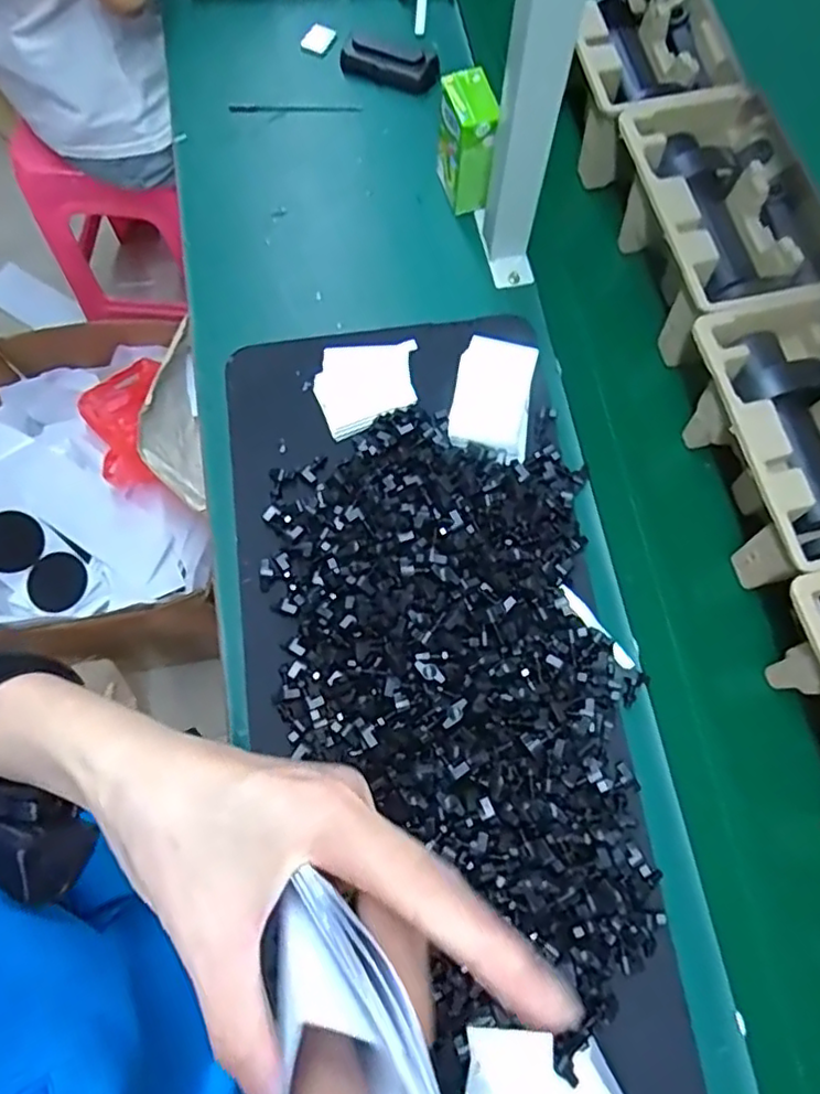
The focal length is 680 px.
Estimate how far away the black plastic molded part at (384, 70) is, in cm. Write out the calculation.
Opposite edges: (340, 58), (440, 76)
Actual span ≈ 11.5 cm
Span in the image = √((440 − 340)² + (76 − 58)²) = 102 px
Depth = focal length × actual span / span in the image = 680 × 11.5 / 102 = 76.7 cm
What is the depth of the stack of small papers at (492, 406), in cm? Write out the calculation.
Opposite edges: (529, 346), (506, 461)
Actual span ≈ 10.3 cm
Span in the image = √((529 − 506)² + (461 − 346)²) = 117 px
Depth = focal length × actual span / span in the image = 680 × 10.3 / 117 = 59.9 cm
